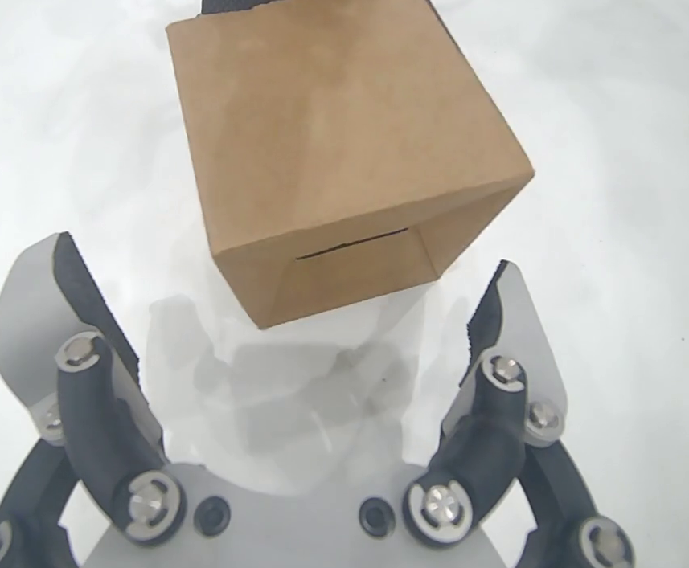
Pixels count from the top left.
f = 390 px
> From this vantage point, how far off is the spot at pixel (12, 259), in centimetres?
15.9 centimetres
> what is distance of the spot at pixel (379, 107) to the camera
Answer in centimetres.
9.9 centimetres
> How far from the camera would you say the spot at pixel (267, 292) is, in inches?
4.6 inches
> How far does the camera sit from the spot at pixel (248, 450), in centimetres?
14.5 centimetres
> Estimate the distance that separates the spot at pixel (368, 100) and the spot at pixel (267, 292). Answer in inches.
2.5 inches
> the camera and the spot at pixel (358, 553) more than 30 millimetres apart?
yes
